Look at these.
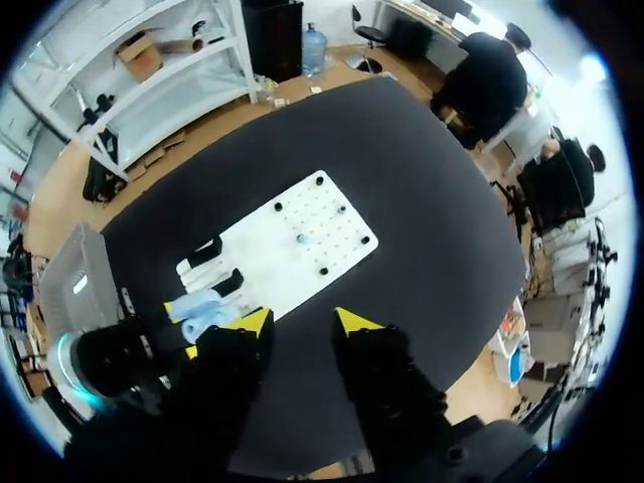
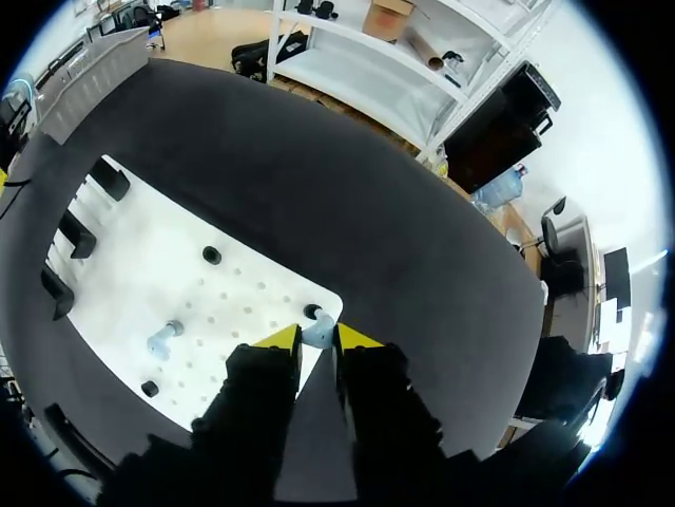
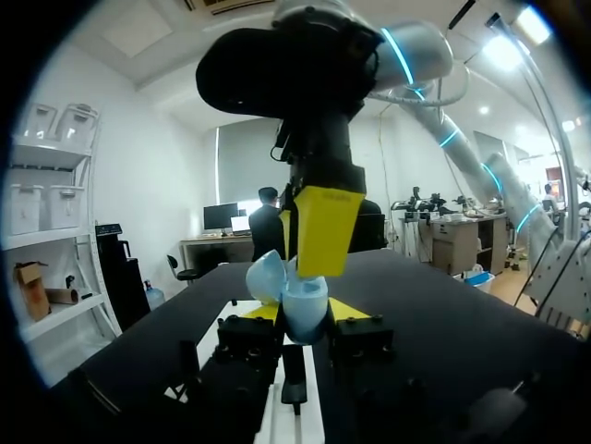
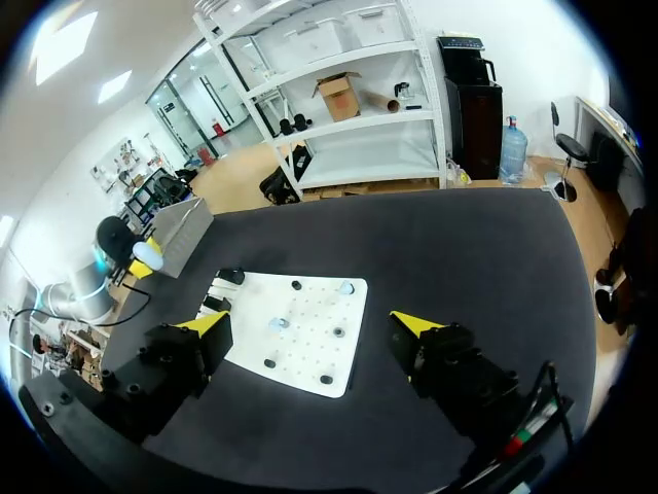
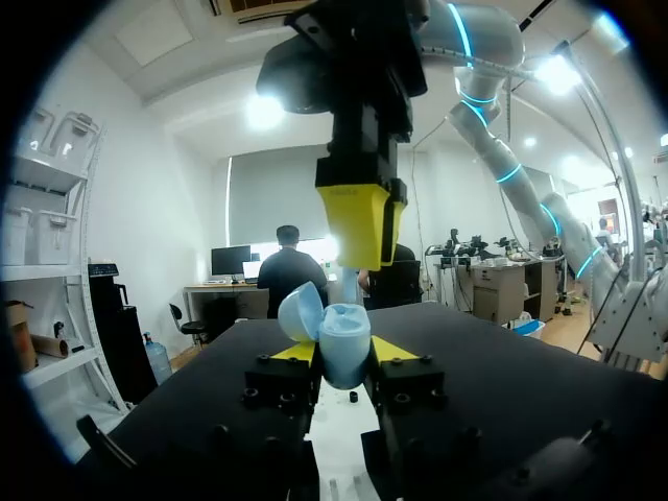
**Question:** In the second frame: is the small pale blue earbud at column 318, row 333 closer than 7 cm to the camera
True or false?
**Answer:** False.

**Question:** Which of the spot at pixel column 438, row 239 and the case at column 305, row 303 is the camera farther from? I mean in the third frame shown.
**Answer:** The spot at pixel column 438, row 239.

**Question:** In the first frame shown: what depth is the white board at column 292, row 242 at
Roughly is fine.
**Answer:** 32 cm.

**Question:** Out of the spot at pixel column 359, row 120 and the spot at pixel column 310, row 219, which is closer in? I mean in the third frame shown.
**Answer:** The spot at pixel column 310, row 219.

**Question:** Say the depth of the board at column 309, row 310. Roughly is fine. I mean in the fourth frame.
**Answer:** 29 cm.

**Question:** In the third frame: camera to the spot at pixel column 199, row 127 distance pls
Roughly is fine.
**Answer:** 250 cm.

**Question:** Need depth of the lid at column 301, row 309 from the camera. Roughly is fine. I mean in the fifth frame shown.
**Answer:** 11 cm.

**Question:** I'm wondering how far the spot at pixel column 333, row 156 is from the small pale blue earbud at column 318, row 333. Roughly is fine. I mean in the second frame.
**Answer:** 16 cm.

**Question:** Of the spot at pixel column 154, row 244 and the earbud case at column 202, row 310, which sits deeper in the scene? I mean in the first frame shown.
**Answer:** The spot at pixel column 154, row 244.

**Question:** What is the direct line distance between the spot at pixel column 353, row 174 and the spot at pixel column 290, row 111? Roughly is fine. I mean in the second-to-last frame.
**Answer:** 79 cm.

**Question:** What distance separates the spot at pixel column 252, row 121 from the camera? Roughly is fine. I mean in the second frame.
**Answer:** 19 cm.

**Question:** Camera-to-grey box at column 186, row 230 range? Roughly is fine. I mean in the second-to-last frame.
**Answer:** 50 cm.

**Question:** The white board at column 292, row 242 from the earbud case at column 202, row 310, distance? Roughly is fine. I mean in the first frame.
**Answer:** 19 cm.

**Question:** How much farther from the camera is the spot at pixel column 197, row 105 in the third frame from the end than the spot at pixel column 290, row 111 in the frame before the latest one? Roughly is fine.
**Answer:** 29 cm.

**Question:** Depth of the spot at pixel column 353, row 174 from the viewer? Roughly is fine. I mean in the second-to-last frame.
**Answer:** 154 cm.

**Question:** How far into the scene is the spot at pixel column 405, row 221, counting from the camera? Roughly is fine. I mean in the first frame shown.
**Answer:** 35 cm.

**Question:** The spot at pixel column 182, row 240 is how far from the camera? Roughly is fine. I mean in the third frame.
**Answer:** 213 cm.

